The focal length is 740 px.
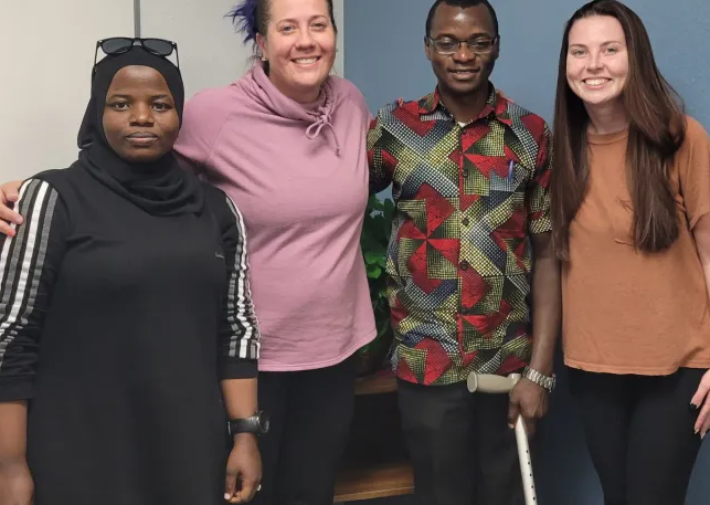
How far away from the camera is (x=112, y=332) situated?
1.22m

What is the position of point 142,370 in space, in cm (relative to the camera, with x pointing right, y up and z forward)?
(-35, -20, 125)

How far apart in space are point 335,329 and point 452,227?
0.32m

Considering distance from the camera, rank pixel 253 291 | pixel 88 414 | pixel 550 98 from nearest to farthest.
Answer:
pixel 88 414, pixel 253 291, pixel 550 98

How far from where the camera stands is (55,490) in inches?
47.9

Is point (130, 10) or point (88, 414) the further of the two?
point (130, 10)

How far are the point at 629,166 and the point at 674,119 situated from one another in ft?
0.37

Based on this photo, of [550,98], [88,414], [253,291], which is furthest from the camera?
[550,98]

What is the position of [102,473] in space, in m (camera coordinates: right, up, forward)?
(-0.42, -0.37, 1.24)

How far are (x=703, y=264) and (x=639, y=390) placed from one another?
270 millimetres

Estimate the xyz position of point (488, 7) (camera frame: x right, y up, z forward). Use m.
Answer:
(0.27, 0.50, 1.50)

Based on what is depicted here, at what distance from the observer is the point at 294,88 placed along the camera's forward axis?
4.96 feet

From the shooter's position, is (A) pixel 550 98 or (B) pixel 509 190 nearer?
(B) pixel 509 190

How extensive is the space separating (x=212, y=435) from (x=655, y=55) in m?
1.23

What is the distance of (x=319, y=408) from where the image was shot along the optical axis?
1.55 meters

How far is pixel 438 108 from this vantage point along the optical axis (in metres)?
1.54

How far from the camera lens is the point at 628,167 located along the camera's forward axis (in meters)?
1.40

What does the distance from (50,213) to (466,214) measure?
78cm

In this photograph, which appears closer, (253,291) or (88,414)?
(88,414)

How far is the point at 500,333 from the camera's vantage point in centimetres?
154

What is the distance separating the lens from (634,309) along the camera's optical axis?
141cm

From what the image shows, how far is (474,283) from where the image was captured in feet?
4.94

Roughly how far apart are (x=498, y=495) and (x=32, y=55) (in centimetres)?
145
